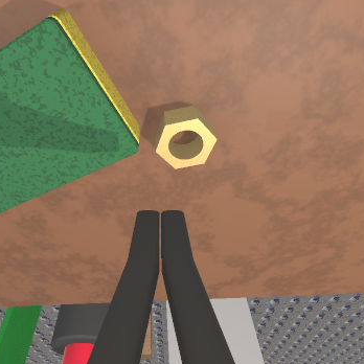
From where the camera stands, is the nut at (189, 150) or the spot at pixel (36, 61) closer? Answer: the spot at pixel (36, 61)
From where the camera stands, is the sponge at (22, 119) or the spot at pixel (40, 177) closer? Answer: the sponge at (22, 119)
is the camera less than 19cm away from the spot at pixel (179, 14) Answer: yes
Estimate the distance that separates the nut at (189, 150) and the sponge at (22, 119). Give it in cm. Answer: 9.7cm
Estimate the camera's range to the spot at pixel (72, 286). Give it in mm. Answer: 288mm
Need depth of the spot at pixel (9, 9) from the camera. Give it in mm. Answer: 118mm
